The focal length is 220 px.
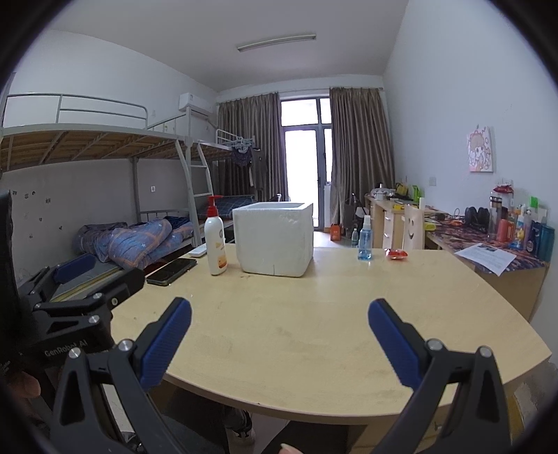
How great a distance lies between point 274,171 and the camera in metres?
3.874

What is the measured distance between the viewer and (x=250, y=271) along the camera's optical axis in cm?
53.6

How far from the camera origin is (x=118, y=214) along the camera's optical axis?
206.4 centimetres

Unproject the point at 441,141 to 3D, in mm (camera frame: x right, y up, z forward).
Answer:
(1516, 902, 1417)

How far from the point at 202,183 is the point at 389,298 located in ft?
12.930

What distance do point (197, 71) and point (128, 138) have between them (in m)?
2.529

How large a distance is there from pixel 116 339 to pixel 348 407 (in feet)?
1.197

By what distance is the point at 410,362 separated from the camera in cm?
6.3

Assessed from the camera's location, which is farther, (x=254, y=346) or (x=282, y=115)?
(x=282, y=115)

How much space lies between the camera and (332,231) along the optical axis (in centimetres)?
345.5

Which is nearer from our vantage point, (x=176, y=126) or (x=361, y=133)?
(x=176, y=126)

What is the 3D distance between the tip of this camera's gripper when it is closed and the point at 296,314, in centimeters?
25.1

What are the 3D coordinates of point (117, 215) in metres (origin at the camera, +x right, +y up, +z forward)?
(-1.983, 0.271, 2.057)

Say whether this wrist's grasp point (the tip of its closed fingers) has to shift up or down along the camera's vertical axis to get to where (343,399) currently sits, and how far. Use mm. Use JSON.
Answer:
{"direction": "down", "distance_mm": 143}

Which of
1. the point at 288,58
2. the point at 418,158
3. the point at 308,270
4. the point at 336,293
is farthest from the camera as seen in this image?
the point at 288,58

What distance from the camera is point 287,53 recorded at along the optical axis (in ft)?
8.226

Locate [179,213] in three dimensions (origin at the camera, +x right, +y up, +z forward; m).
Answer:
(-1.648, 0.412, 3.255)

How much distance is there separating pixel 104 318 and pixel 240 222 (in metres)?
0.427

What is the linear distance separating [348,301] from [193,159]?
3.707 meters

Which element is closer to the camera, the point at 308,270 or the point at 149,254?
the point at 308,270

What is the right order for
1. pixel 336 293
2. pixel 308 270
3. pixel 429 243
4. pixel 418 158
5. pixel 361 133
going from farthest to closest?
1. pixel 361 133
2. pixel 418 158
3. pixel 429 243
4. pixel 308 270
5. pixel 336 293

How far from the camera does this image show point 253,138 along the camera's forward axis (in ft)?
12.465

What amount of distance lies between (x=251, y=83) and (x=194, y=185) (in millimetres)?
2424

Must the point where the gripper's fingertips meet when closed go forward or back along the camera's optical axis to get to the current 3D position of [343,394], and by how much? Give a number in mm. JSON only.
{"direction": "forward", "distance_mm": 59}

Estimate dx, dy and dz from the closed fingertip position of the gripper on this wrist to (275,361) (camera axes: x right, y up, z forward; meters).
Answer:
(-0.007, -0.127, 0.123)

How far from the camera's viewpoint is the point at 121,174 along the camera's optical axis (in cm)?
204.7

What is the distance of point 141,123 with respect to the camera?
85.80 inches
